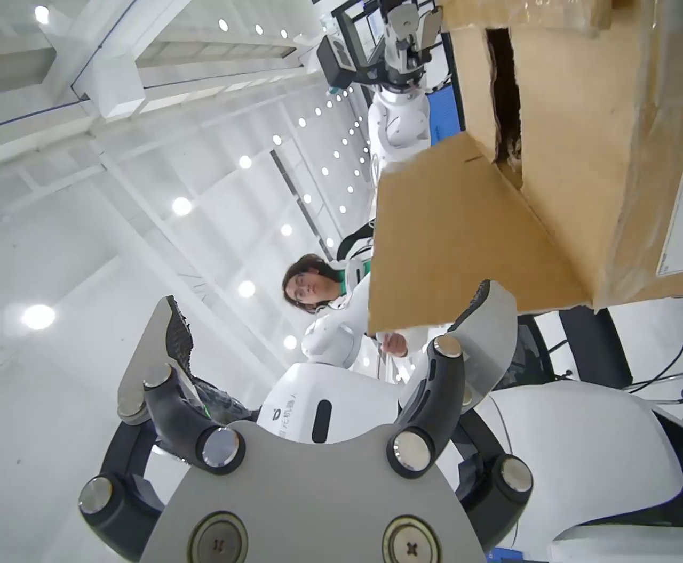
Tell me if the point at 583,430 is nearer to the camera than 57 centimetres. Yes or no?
Yes.
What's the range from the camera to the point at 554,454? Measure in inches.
Roughly 11.7 inches.
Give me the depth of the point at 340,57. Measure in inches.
13.4 inches.
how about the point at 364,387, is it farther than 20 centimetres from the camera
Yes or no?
Yes.
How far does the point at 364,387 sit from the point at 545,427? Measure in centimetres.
Looks like 26.2 centimetres.
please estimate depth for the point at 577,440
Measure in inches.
Around 11.6 inches.
